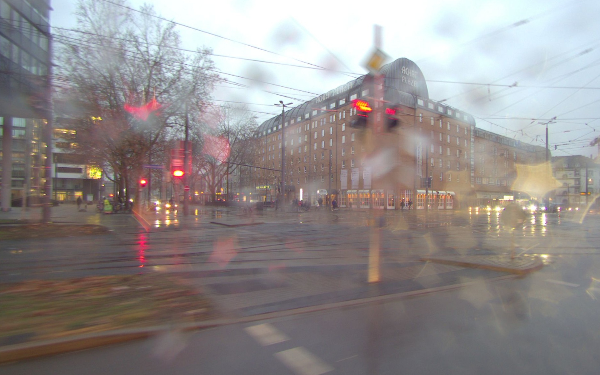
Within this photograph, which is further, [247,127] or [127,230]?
[247,127]

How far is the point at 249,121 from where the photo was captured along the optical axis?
62.3 metres

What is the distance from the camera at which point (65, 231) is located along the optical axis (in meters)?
13.9

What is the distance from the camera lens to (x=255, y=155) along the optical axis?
5499 cm

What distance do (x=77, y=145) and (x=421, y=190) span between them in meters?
52.8

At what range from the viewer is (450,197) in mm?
74958

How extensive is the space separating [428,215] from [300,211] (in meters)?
30.7

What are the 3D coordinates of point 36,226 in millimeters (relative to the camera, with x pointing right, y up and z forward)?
(-12445, -1779, 15596)

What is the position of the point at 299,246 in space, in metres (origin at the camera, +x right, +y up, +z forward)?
(-0.03, -6.93, 40.37)

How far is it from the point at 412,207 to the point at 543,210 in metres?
20.1

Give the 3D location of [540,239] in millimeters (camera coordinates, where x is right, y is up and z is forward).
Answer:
(9709, -2015, 13297)

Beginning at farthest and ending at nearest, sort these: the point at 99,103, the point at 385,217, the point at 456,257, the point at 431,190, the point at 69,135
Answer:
the point at 431,190 → the point at 69,135 → the point at 99,103 → the point at 456,257 → the point at 385,217

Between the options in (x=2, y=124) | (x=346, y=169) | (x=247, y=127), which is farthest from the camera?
(x=346, y=169)

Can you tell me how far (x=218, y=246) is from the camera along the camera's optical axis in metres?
10.8

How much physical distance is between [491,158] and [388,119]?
73.7 ft

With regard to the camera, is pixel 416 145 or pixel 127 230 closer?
pixel 127 230

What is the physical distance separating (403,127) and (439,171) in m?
15.4

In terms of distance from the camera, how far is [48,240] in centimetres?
1146

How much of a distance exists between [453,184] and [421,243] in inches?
2777

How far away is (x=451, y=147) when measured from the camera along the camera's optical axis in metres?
75.3

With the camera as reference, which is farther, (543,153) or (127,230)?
(543,153)

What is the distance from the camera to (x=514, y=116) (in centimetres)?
2370

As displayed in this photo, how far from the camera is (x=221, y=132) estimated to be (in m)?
58.4
